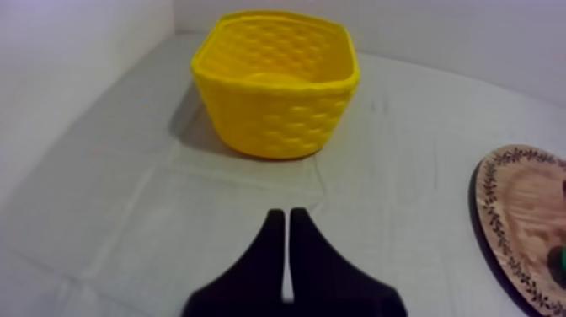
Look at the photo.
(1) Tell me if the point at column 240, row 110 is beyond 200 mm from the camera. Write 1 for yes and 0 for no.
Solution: 1
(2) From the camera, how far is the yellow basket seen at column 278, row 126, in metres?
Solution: 0.360 m
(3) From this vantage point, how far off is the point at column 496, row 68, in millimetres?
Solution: 598 mm
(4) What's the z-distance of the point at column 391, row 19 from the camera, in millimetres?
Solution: 603 mm
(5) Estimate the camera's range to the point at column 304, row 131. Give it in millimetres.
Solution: 370 mm
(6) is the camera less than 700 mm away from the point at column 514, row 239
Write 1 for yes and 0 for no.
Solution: 1
